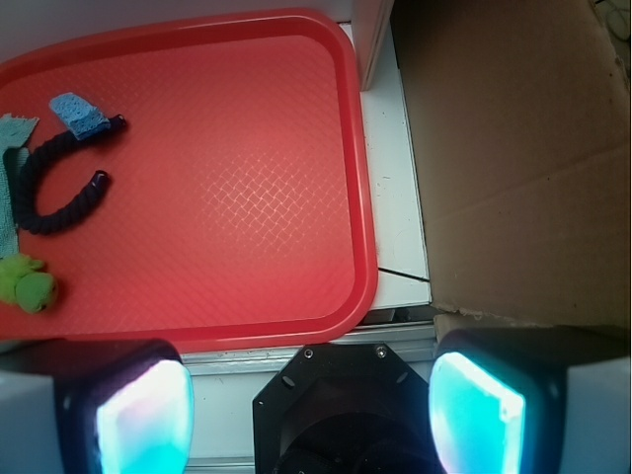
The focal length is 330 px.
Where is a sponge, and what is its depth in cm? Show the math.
Pixel: (80, 114)
Edges: (66, 126), (91, 104)
Apparent span = √((91 - 66)² + (126 - 104)²) = 33 px
Real span ≈ 2.7 cm
Depth = focal length · real span / apparent span = 330 · 2.7 / 33 = 27.0 cm
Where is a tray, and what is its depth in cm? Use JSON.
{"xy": [247, 177], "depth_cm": 29.0}
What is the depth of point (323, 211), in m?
0.287
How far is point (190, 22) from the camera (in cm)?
29.4
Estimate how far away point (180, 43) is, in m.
0.301
